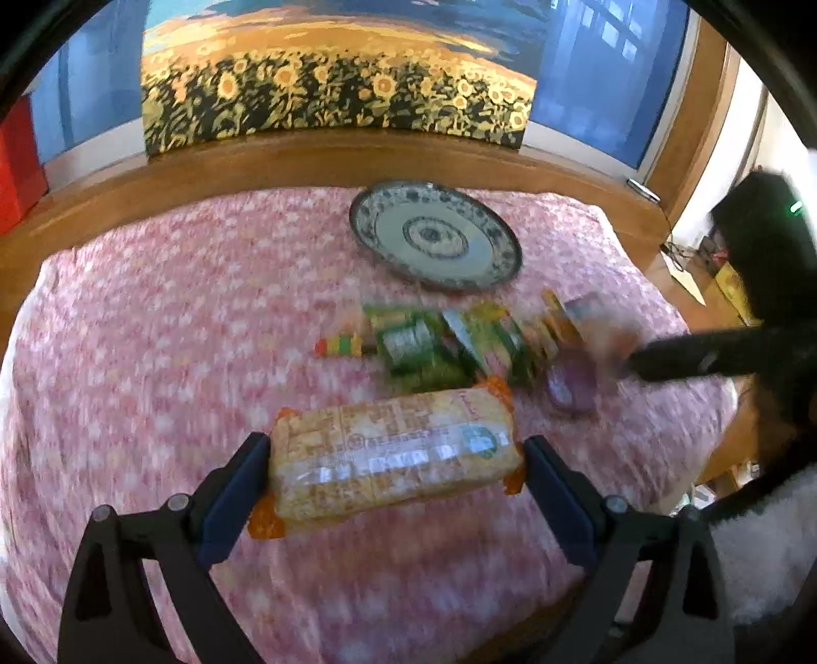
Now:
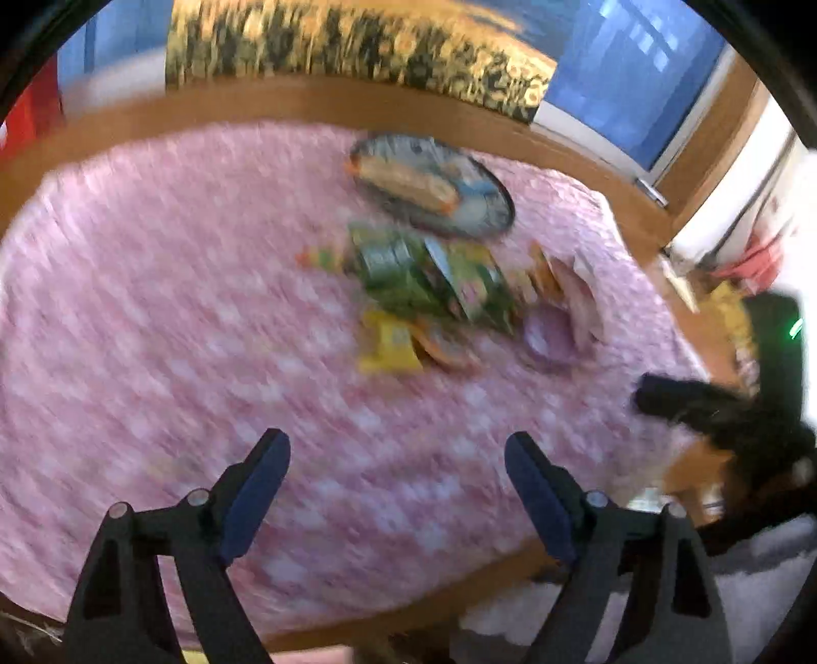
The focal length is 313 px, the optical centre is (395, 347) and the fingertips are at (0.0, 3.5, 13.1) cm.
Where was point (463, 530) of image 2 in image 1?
[512, 595]
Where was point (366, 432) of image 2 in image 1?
[412, 519]
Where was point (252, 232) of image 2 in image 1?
[262, 316]
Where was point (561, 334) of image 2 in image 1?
[583, 379]
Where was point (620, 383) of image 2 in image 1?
[644, 412]
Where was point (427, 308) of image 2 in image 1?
[453, 382]
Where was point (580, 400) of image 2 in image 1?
[606, 444]
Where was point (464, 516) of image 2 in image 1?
[512, 582]
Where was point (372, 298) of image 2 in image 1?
[397, 381]
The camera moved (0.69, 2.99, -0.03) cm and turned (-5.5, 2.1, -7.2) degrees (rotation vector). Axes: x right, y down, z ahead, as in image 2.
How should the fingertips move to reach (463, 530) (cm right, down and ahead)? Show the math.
Match in image 1: (512, 595)
Lens distortion: too large to triangulate
Depth ~ 11.9 cm
Right of the camera ~ 3.0 cm
Down from the camera ~ 8.1 cm
Offset = (right, down, depth) - fingertips = (3.0, 8.1, 11.9) - (0.0, 3.5, 13.1) = (3.0, 4.6, -1.2) cm
Would the fingertips close on that exact spot? no
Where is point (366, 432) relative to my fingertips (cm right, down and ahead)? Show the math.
Match in image 1: (412, 519)
Lens distortion: too large to triangulate
Depth ~ 14.5 cm
Right of the camera = (x - centre x) * depth / focal length = (366 - 395) * 14.5 / 313 = -1.3 cm
Down from the camera = (y - centre y) * depth / focal length = (432 - 347) * 14.5 / 313 = 3.9 cm
Offset = (right, down, depth) - fingertips = (-1.3, 3.9, 14.5) - (0.0, 3.5, 13.1) = (-1.3, 0.4, 1.4) cm
Would the fingertips close on that exact spot? maybe
